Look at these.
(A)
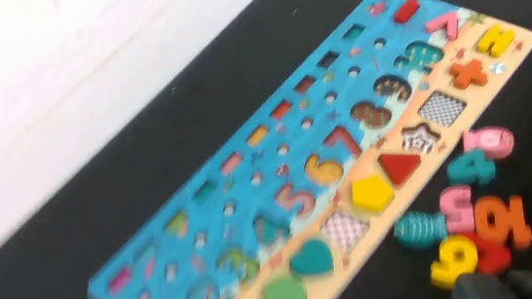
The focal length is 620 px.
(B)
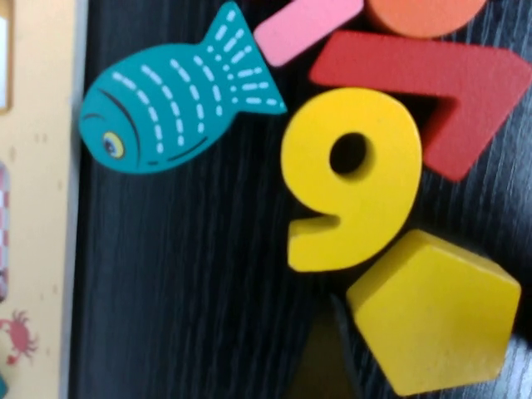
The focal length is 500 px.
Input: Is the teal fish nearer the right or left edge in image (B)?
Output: left
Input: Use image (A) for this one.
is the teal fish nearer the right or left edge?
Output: right
